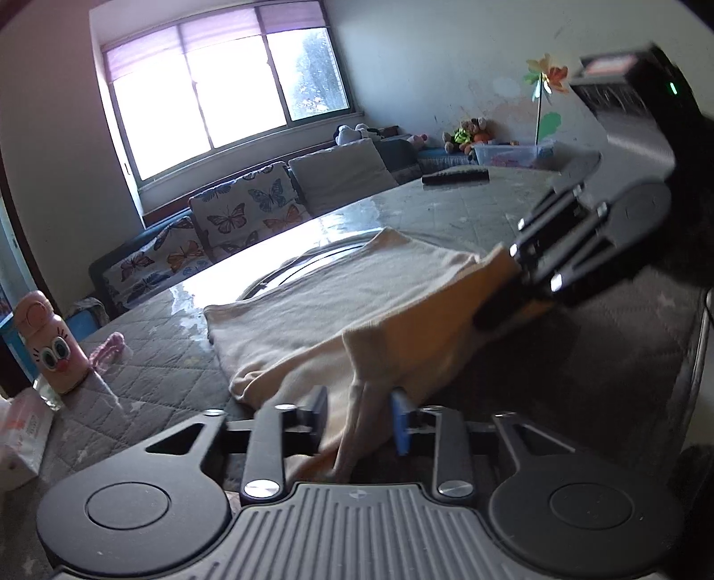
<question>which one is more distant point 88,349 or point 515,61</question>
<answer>Point 515,61.</answer>
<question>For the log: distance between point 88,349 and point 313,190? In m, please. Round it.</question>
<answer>1.7 m.</answer>
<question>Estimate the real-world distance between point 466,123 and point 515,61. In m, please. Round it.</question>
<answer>0.6 m.</answer>
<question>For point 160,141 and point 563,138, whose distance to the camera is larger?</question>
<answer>Point 160,141.</answer>
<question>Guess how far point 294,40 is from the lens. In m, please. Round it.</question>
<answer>2.2 m.</answer>
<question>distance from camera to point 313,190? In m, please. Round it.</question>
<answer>1.9 m.</answer>
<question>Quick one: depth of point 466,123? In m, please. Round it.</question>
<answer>1.8 m.</answer>
